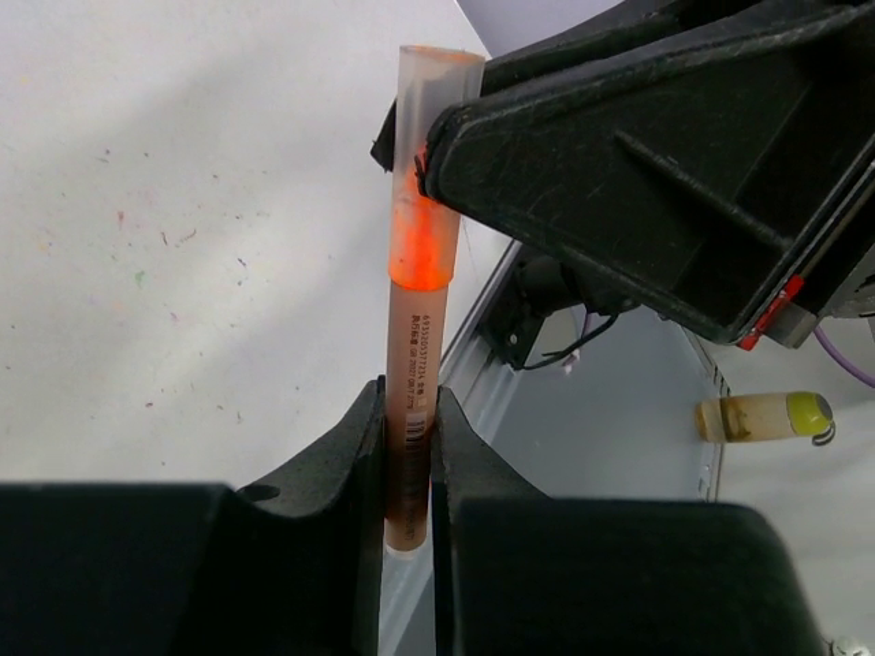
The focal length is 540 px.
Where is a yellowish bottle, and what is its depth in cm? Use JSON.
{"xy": [758, 417], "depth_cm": 80.8}
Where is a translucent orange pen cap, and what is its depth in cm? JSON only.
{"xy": [439, 78], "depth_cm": 7.7}
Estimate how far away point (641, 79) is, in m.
0.083
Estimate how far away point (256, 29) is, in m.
0.426
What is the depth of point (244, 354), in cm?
36.4
